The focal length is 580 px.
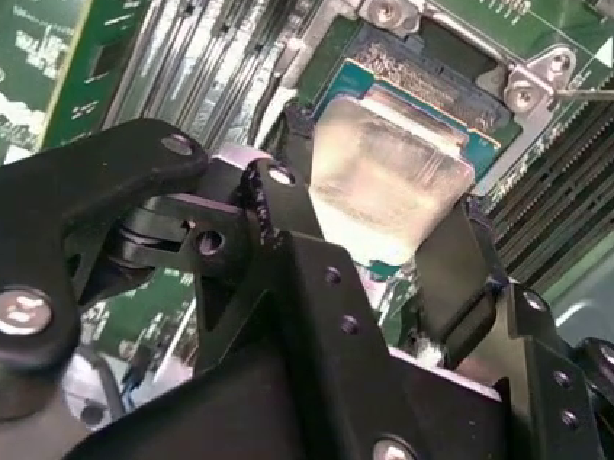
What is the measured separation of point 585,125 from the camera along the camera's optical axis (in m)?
0.166

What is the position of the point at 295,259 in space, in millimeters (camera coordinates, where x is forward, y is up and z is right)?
(86, -4, -2)

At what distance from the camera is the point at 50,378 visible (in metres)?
0.062

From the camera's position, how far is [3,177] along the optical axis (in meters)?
0.078

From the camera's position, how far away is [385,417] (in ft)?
0.219

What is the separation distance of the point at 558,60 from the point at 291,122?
80 mm

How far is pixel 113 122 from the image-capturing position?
175mm

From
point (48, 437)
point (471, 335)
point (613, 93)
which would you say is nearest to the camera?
point (48, 437)

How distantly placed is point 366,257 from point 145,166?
0.261 ft

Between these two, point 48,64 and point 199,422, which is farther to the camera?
point 48,64

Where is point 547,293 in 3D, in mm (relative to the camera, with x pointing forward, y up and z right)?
(205, -23, 88)

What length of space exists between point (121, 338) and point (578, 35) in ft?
0.646

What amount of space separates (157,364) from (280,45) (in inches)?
5.81

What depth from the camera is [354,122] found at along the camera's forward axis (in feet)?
0.446

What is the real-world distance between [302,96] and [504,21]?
0.059 metres

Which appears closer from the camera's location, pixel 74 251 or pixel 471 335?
pixel 74 251

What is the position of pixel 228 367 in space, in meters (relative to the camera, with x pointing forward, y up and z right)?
(0.074, -0.017, -0.010)

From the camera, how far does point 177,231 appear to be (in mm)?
103

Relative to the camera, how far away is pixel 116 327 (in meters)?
0.233

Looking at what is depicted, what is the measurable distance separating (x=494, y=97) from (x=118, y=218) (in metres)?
0.113

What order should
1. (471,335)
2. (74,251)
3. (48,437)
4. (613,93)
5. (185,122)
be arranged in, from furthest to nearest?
1. (185,122)
2. (613,93)
3. (471,335)
4. (74,251)
5. (48,437)

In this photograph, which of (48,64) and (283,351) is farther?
(48,64)

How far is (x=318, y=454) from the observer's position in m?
0.064
